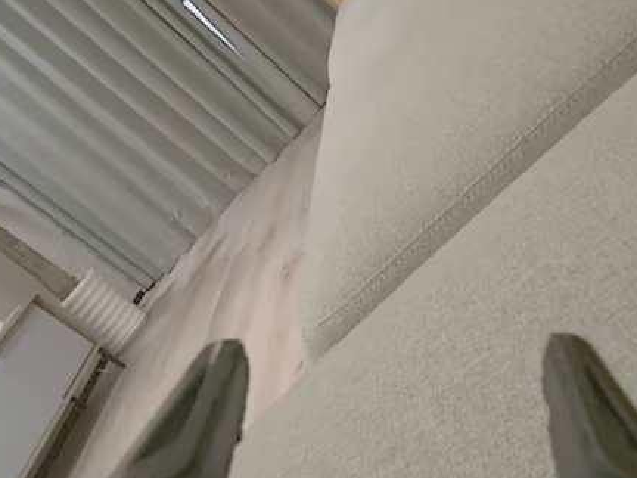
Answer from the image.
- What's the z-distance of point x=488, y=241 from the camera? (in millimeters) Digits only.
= 396
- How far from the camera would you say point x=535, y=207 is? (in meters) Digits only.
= 0.377
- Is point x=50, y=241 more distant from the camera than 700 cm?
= no
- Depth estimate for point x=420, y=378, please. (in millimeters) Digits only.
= 337
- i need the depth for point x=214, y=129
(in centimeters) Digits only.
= 393.3
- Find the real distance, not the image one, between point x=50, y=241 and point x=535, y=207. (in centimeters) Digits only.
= 401.7
